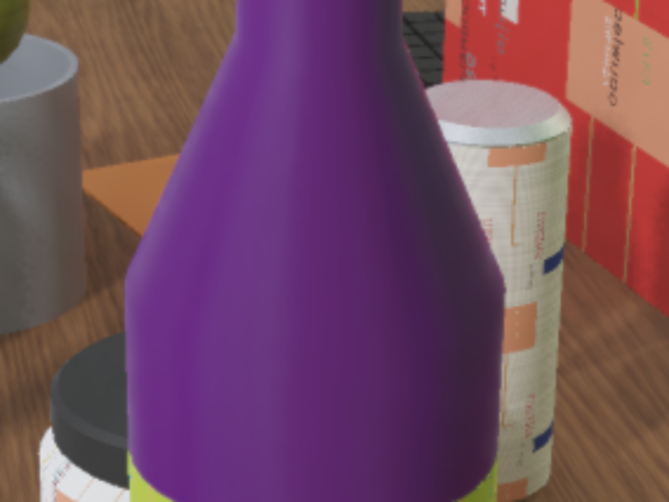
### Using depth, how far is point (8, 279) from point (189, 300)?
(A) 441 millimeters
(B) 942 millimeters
A

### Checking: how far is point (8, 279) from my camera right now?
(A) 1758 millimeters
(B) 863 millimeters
B

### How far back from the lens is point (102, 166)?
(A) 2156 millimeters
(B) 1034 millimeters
B

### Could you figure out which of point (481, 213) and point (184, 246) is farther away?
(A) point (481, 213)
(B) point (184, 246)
A

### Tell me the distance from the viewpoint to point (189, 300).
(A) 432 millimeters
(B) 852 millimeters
A

